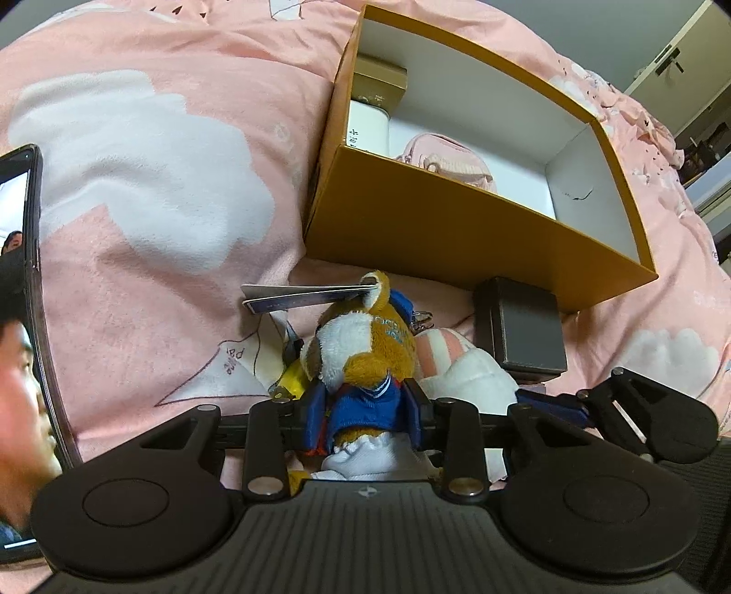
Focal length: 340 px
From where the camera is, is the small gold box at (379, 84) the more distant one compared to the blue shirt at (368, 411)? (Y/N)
Y
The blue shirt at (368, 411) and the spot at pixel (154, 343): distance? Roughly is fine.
Approx. 3 inches
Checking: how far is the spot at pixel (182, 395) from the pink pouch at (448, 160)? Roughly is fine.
Approx. 10 inches
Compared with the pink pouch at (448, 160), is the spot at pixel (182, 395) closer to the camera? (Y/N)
Y
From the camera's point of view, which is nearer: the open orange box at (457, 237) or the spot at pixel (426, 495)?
The spot at pixel (426, 495)
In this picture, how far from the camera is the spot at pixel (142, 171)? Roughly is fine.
Approx. 4 inches
